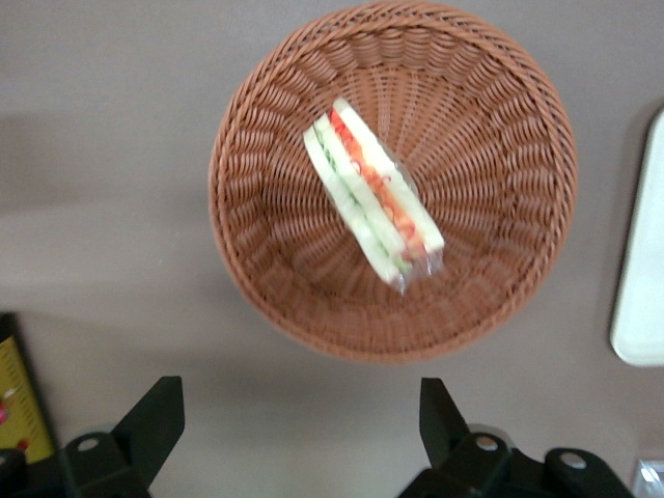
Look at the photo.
In the end effector frame, the vertical misalignment between the approach axis and the sandwich located at (371, 191) is 8cm up.
The fingertips would come level with the sandwich located at (371, 191) after a forward move of 13cm.
To be level with the round reddish-brown wicker basket located at (270, 280), the gripper must still advance 21cm.
